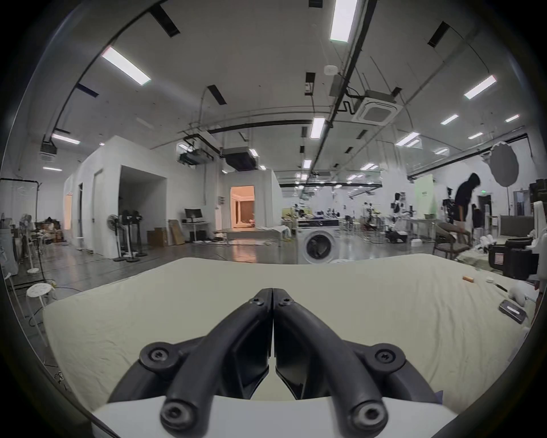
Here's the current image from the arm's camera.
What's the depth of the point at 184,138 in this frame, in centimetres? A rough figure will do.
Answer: 458 cm
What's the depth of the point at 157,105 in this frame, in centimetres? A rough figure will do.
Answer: 419 cm
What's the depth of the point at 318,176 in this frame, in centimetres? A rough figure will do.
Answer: 847 cm
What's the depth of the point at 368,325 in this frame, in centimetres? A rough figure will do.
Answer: 35 cm
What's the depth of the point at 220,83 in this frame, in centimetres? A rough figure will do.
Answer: 395 cm
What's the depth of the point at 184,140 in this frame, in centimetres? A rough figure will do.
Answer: 468 cm
